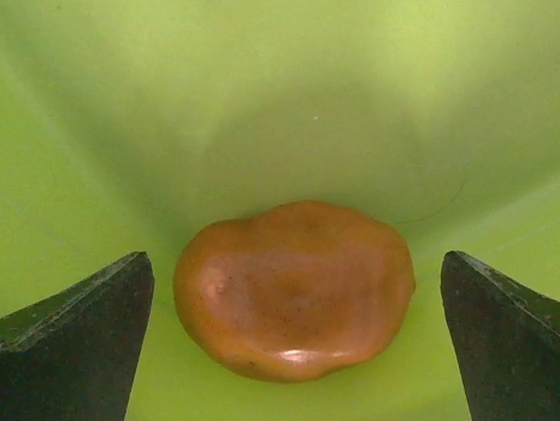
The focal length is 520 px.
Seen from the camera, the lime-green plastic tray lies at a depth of 19.0 centimeters.
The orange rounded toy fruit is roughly 8.6 centimeters across.
